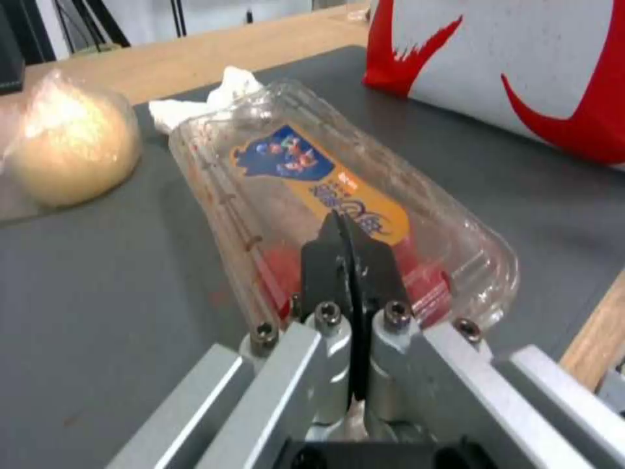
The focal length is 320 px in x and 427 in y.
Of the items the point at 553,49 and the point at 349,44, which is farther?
the point at 349,44

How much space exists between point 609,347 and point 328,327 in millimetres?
137

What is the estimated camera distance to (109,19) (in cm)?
181.4

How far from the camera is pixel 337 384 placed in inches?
3.74

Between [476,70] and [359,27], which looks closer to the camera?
[476,70]

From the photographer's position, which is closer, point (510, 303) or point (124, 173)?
point (510, 303)

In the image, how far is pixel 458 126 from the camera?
11.67 inches

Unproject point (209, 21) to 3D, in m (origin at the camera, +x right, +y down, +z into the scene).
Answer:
(-0.840, -1.345, 2.641)

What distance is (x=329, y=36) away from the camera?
558 mm

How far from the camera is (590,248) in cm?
17.7

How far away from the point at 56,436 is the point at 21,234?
0.136 meters

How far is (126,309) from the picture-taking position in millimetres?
167

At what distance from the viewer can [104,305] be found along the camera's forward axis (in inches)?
6.65

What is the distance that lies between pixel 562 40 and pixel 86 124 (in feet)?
1.073

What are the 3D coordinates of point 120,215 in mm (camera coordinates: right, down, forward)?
(-132, -10, 219)

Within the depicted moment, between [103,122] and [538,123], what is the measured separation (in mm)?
331

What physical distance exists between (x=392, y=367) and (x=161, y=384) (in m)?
0.103

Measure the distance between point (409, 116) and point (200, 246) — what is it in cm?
22.5

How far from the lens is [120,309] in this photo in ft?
0.547

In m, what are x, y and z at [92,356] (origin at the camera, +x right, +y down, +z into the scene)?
(-0.103, 0.043, 0.149)

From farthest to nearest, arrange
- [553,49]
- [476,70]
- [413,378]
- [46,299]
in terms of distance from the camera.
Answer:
[476,70], [553,49], [46,299], [413,378]

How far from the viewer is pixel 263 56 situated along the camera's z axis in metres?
0.473

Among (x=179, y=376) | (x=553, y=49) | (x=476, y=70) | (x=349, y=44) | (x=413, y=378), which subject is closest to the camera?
(x=413, y=378)
